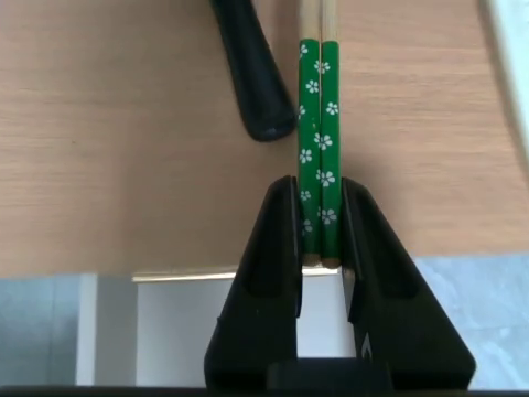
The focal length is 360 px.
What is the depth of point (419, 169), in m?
0.191
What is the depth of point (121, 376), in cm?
45.7
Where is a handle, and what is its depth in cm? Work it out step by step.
Pixel: (268, 115)
Endpoints: (230, 73), (274, 60)
Size in the image = √((274 - 230)² + (73 - 60)²) = 46 px
Physical size ≈ 2.2 cm
Depth = focal length · physical size / size in the image = 360 · 2.2 / 46 = 17.2 cm
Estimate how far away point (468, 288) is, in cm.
96.2
